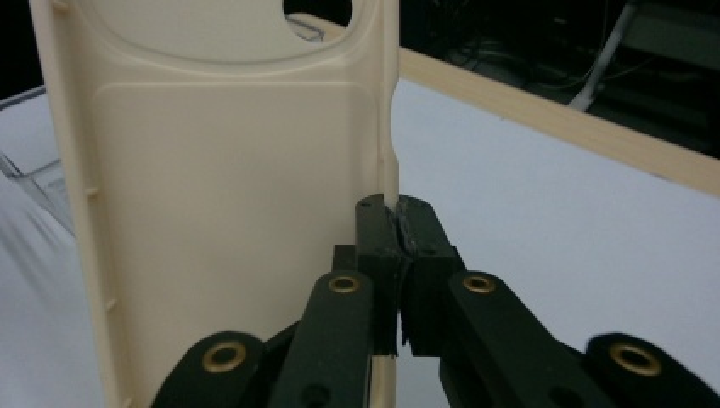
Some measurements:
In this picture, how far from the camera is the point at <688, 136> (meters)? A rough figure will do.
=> 1.38 meters
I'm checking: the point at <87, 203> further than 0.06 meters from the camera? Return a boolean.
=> True
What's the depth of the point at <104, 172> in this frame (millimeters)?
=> 87 millimeters
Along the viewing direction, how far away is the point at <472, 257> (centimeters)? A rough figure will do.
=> 26 centimeters
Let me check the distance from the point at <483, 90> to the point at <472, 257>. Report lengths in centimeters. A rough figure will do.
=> 26 centimeters
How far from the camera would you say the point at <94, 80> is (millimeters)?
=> 82 millimeters
